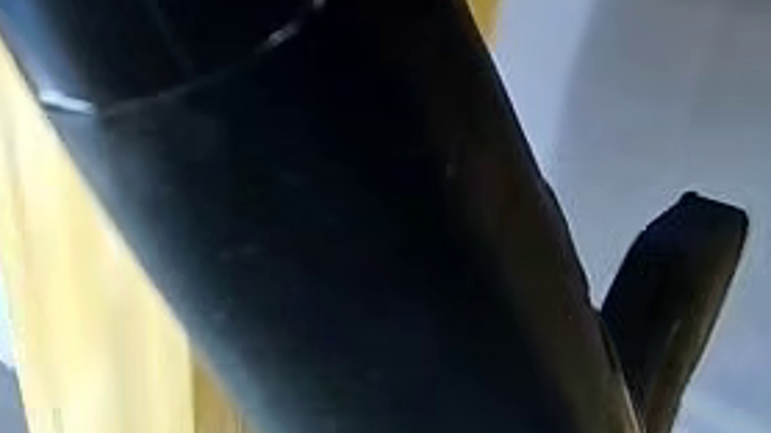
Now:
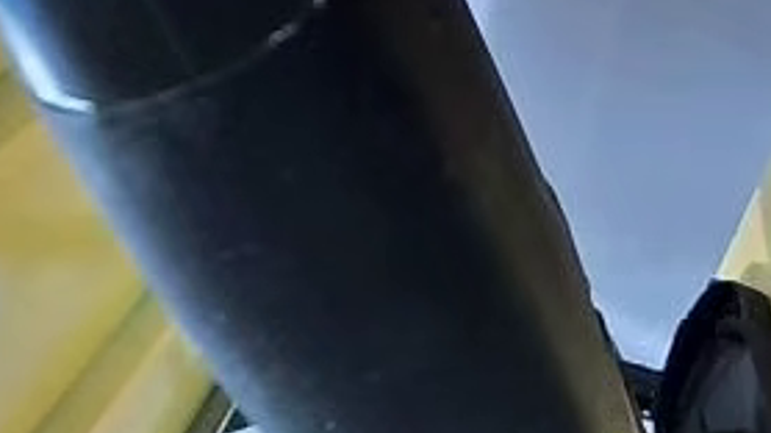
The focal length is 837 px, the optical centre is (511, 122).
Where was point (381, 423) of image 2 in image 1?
on the gripper
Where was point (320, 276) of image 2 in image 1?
on the gripper
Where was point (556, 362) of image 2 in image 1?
on the gripper
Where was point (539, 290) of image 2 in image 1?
on the gripper
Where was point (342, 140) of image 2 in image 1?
on the gripper
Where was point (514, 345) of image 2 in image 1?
on the gripper
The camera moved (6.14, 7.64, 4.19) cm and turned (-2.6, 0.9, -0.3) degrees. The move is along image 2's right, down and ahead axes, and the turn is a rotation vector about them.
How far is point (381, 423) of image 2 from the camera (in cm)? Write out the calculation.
Match in image 1: it moves with the camera, so can't triangulate
Depth ~ 7.7 cm
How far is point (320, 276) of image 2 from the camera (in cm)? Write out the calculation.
Match in image 1: it moves with the camera, so can't triangulate
Depth ~ 6.8 cm
